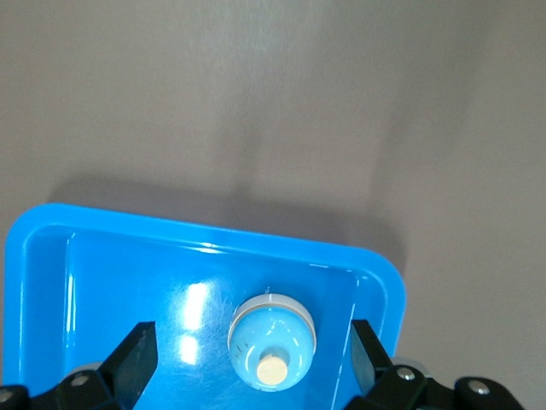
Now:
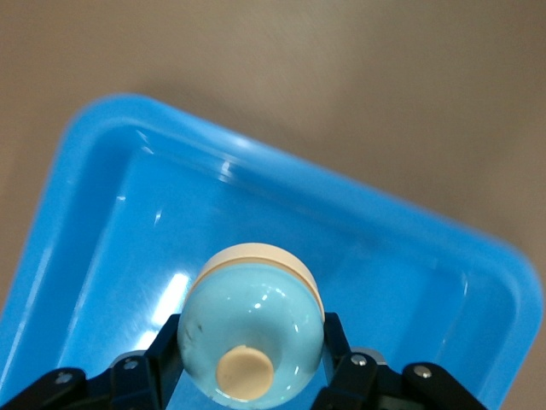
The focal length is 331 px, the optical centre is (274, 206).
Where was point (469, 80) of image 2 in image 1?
[317, 114]
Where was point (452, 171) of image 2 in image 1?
[323, 189]
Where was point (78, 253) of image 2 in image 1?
[49, 321]
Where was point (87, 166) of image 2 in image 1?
[33, 260]
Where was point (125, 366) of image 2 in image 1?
on the gripper
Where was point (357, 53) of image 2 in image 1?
[221, 115]
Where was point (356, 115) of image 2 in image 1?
[233, 165]
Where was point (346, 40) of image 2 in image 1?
[209, 107]
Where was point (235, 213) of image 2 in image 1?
[160, 262]
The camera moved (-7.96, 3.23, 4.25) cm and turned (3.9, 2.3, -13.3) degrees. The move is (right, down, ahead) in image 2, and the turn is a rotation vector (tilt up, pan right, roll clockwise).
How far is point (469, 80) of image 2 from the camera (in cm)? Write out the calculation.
In image 1: (317, 114)
Lens distortion: small
With the camera's turn undone = (317, 114) rotated by (-3.9, -2.3, 13.3) degrees = (320, 149)
Shift in x = 320 - 469 = -149 px
Pixels from centre = 320 - 274 = 46 px
Depth = (focal length * move right - pixels from centre * move ahead) / shift = (331 * (-7.96) - 46 * 4.25) / (-149) = (-2634.76 - 195.5) / (-149) = -2830.26 / (-149) = 19.0 cm
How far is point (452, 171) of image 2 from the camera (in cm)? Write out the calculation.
In image 1: (323, 189)
Lens distortion: small
With the camera's turn undone = (323, 189) rotated by (-3.9, -2.3, 13.3) degrees = (310, 222)
Shift in x = 310 - 452 = -142 px
Pixels from centre = 310 - 274 = 36 px
Depth = (focal length * move right - pixels from centre * move ahead) / shift = (331 * (-7.96) - 36 * 4.25) / (-142) = (-2634.76 - 153) / (-142) = -2787.76 / (-142) = 19.6 cm
